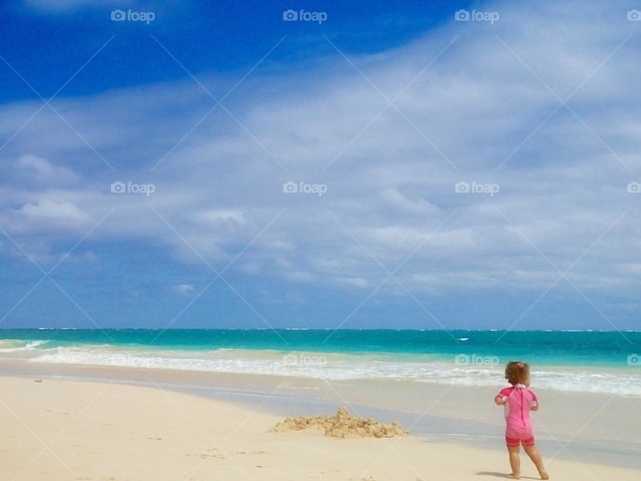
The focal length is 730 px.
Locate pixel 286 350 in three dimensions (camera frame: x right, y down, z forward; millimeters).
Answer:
(-2121, 6769, 44537)

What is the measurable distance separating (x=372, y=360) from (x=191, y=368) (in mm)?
10274

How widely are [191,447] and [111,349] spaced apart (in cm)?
3846

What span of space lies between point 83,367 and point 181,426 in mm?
18577

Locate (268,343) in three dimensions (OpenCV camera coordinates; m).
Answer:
(-4.71, 9.26, 64.91)

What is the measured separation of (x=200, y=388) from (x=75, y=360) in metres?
16.4

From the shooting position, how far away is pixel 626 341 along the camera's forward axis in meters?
62.2

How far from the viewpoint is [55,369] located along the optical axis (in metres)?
26.6

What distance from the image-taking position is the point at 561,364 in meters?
34.5

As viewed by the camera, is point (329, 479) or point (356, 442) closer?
point (329, 479)

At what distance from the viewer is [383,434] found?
10.7 m

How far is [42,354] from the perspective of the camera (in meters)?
40.5

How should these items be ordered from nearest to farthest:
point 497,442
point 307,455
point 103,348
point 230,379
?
point 307,455, point 497,442, point 230,379, point 103,348

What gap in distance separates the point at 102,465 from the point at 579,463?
5.75 meters

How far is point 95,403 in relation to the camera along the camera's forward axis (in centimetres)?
1435

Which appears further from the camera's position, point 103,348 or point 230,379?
point 103,348

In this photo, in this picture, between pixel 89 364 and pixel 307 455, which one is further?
pixel 89 364

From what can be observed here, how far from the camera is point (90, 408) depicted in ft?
43.9

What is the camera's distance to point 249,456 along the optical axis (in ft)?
29.0

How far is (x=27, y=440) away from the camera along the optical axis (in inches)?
356

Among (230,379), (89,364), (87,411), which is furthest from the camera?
(89,364)

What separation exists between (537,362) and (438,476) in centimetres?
3142

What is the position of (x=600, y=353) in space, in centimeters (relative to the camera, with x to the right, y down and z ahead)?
(1698, 687, 4505)
